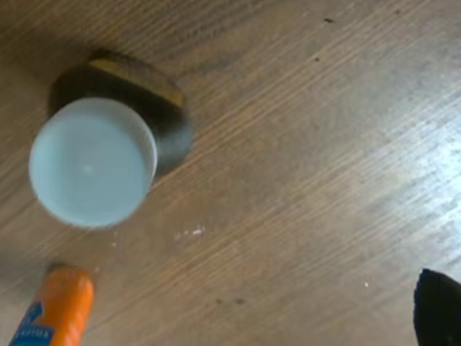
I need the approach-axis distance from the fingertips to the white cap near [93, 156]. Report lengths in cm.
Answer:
About 2.1 centimeters.
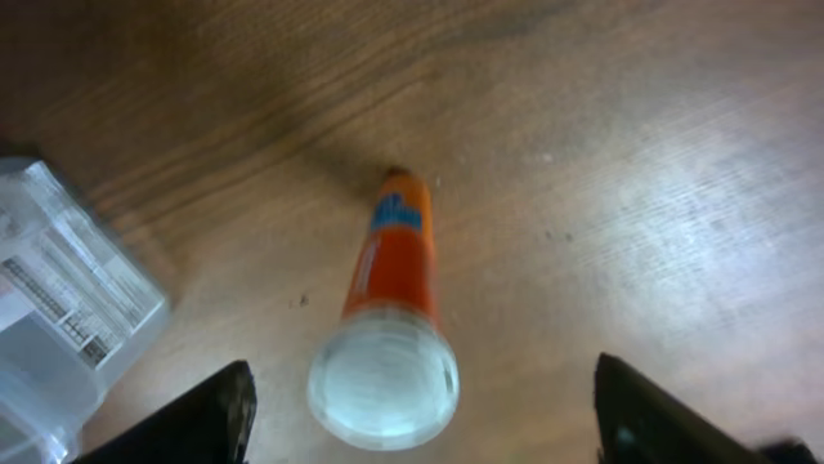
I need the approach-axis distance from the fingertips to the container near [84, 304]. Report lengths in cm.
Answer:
About 8.5 centimeters.
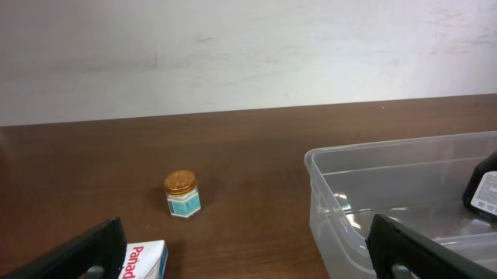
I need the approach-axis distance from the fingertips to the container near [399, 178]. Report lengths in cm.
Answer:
About 18.0 centimeters.
